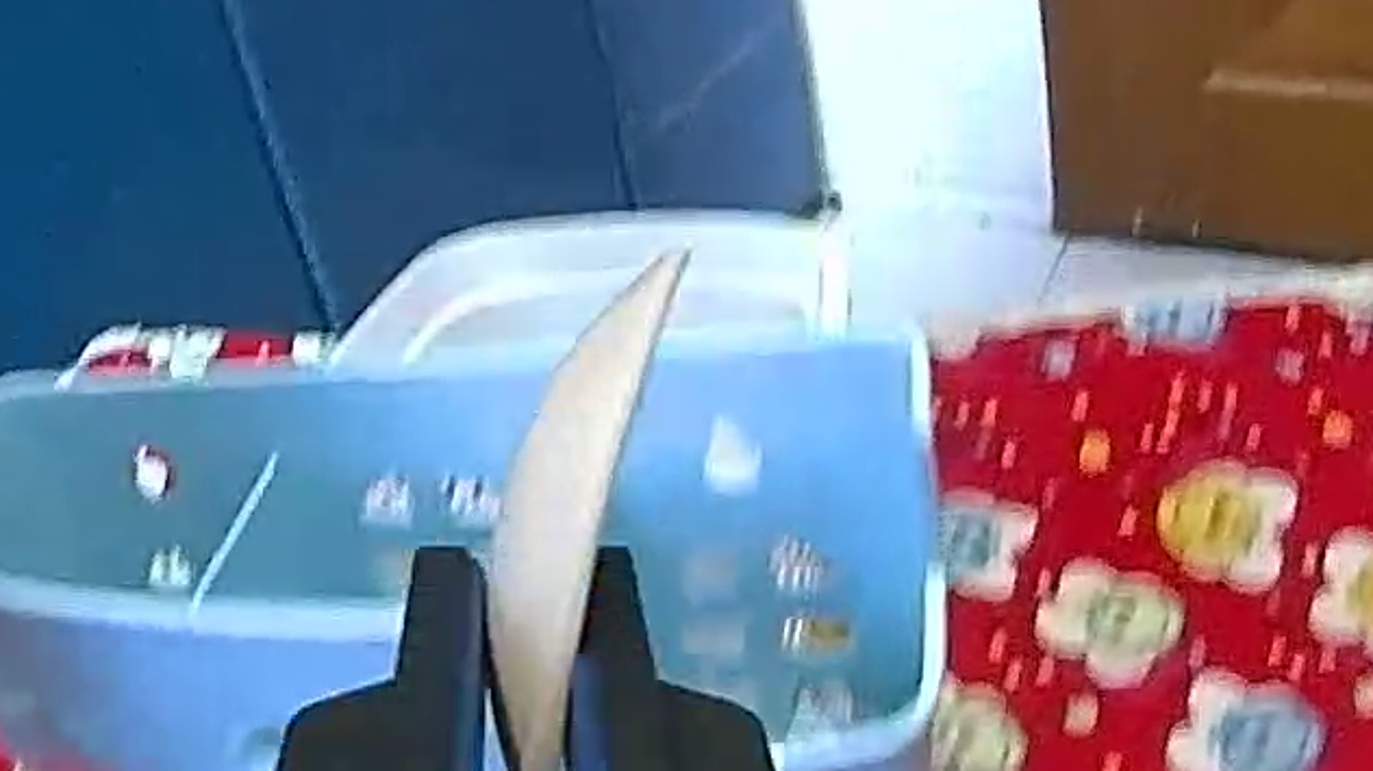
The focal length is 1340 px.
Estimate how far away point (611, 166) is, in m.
1.238
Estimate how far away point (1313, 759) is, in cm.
25.3
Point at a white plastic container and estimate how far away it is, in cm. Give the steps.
Pixel: (511, 285)
Edges: (376, 298), (844, 275)
Apparent span = √((844 − 376)² + (298 − 275)²) = 469 px
Physical span ≈ 13.3 cm
Distance from the camera = focal length × physical span ÷ apparent span = 1340 × 13.3 ÷ 469 = 38.0 cm
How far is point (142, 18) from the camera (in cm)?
80.1
